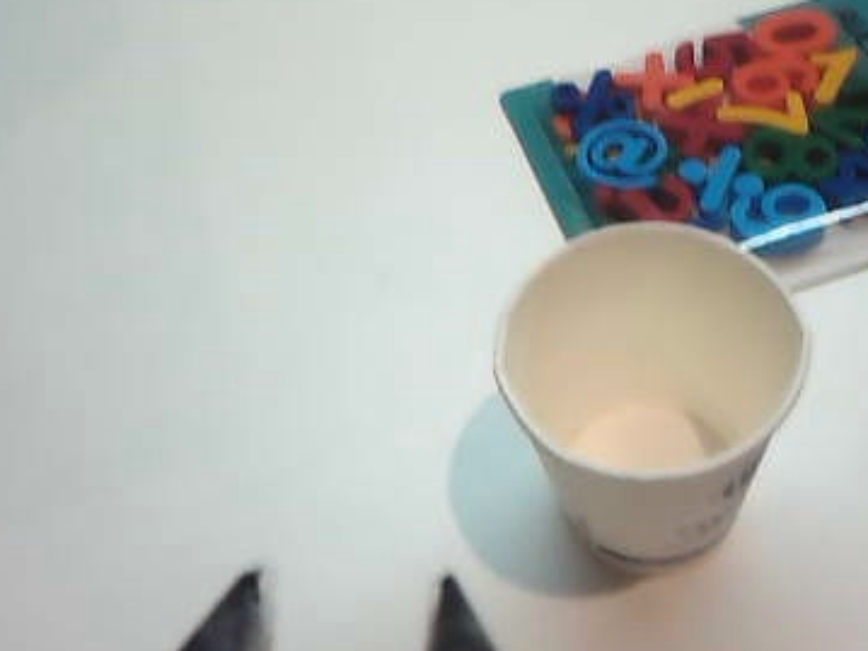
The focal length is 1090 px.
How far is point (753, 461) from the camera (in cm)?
26.1
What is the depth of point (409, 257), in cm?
40.1
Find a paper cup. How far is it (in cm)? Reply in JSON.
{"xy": [651, 347], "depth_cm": 32.1}
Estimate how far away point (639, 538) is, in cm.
28.5
